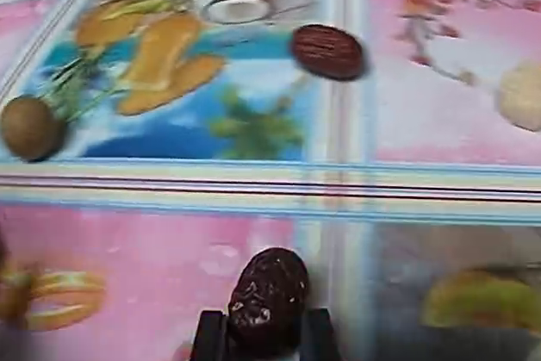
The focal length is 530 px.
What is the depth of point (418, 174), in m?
0.156
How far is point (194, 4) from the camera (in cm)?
23.6
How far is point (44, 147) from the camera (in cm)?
17.5
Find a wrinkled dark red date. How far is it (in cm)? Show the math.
Location: (267, 305)
Edges: (256, 355), (279, 247)
Apparent span = √((279 - 256)² + (355 - 247)²) = 110 px
Real span ≈ 2.7 cm
Distance from the camera = focal length · real span / apparent span = 530 · 2.7 / 110 = 13.0 cm
